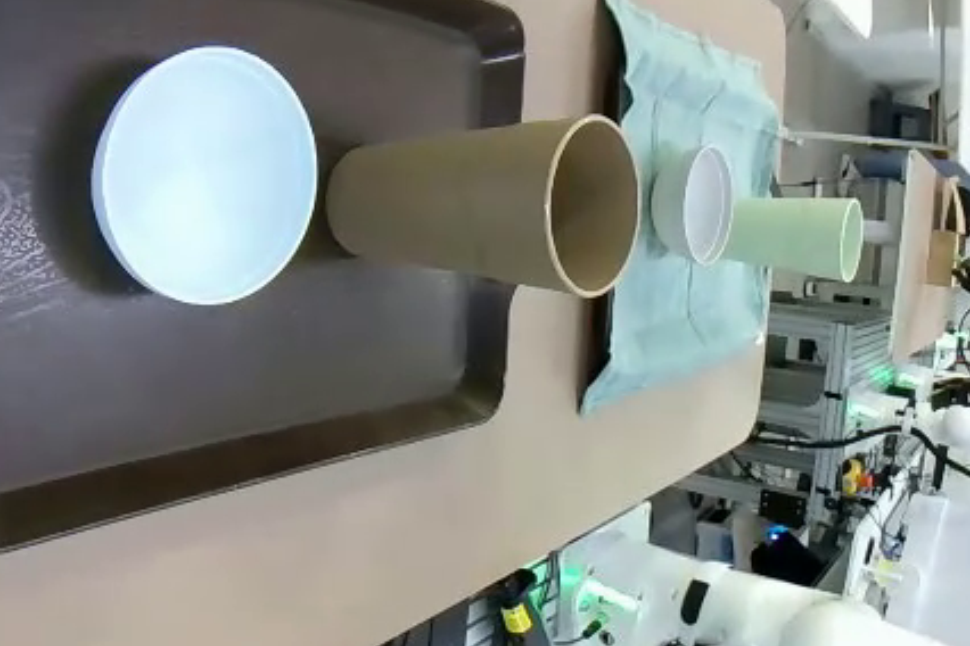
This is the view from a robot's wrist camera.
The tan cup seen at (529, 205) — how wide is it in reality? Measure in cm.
Around 7.1 cm
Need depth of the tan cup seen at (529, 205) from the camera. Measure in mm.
Around 354 mm
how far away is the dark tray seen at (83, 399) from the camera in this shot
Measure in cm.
Around 33.9 cm
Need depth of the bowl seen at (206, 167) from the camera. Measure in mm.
Around 333 mm
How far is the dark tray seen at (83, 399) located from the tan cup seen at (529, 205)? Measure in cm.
Around 22.8 cm
